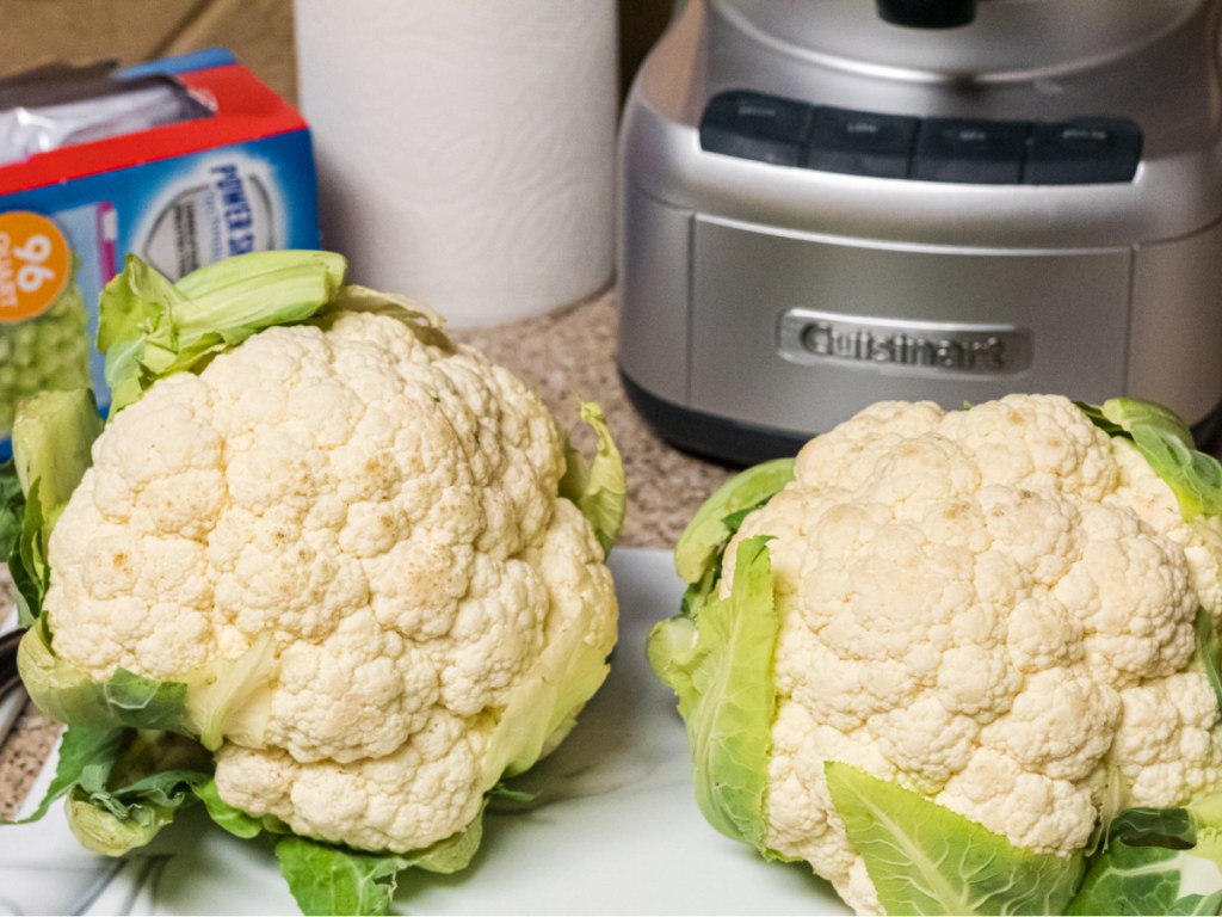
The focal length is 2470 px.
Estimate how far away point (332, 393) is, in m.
0.69
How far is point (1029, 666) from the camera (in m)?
0.66
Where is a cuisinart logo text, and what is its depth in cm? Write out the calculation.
Pixel: (902, 344)
Opposite edges: (779, 334), (1029, 354)
Span in pixels = √((1029 − 779)² + (354 − 334)²) = 251 px
True span ≈ 8.5 cm
Depth = focal length × true span / span in pixels = 2470 × 8.5 / 251 = 83.6 cm
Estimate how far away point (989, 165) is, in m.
0.81
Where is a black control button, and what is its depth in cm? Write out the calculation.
Pixel: (1084, 152)
Opposite edges: (1026, 159), (1140, 145)
Span in pixels = √((1140 − 1026)² + (159 − 145)²) = 115 px
True span ≈ 3.8 cm
Depth = focal length × true span / span in pixels = 2470 × 3.8 / 115 = 81.6 cm
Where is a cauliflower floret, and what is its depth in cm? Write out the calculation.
Pixel: (343, 567)
Opposite edges: (103, 436), (581, 700)
Span in pixels = √((581 − 103)² + (700 − 436)²) = 546 px
True span ≈ 15.3 cm
Depth = focal length × true span / span in pixels = 2470 × 15.3 / 546 = 69.2 cm
